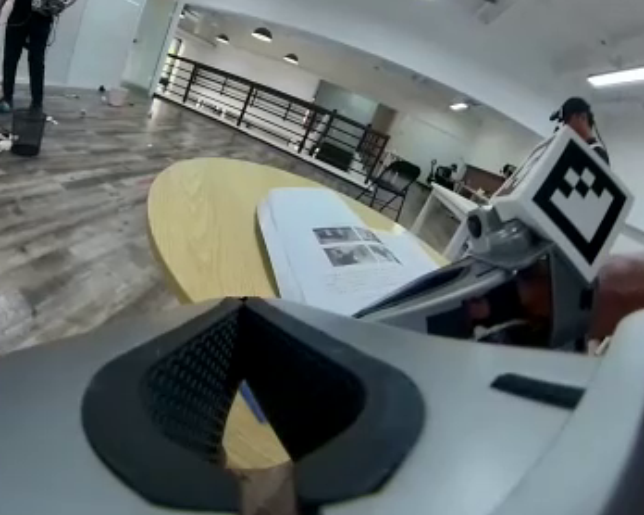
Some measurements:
> Nearer to camera: the point at (61, 19), or the person @ (34, 30)? Reply in plain English. It may not be in the frame, in which case answer absent.
I'd say the person @ (34, 30).
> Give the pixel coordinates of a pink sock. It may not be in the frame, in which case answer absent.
absent
> Tell me how far into the scene the book sits, measured from the camera. Reply in plain English. It may not be in the frame, in which case answer absent.
Maybe 1.0 ft.
